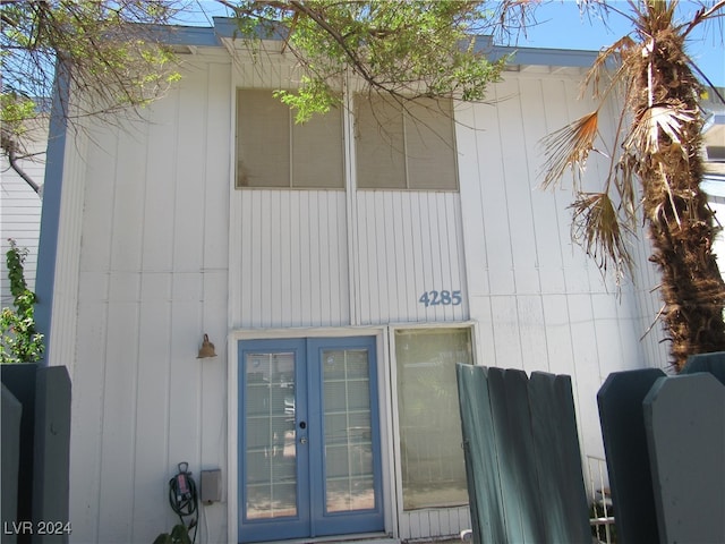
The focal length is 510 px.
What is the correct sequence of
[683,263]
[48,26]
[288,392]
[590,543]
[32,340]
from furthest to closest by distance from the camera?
[288,392], [32,340], [48,26], [683,263], [590,543]

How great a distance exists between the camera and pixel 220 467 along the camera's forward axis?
19.5ft

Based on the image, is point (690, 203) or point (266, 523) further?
point (266, 523)

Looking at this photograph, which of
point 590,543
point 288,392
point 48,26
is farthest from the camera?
point 288,392

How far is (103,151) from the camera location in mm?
6516

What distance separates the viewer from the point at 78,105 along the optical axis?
552 centimetres

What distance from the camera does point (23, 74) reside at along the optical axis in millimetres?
4543

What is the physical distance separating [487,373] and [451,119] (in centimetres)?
533

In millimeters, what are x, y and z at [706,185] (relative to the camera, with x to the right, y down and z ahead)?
(4522, -1140, 6773)

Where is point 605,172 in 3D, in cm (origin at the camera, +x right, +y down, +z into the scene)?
(357, -146, 757)

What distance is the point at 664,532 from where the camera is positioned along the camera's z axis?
1.23 metres

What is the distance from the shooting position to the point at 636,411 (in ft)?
4.76

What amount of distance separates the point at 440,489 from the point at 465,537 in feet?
9.04

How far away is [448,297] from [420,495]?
248 centimetres

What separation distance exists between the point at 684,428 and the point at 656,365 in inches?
257

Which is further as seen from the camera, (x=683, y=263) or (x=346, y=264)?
(x=346, y=264)

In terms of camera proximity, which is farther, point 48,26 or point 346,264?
point 346,264

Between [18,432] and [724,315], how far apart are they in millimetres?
3592

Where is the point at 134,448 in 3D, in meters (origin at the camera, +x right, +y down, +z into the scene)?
(-2.60, 2.01, 5.87)

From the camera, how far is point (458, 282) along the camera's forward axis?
6.85 m

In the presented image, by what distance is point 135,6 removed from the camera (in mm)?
4527

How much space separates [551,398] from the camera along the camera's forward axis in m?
1.93

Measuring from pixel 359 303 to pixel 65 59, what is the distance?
157 inches
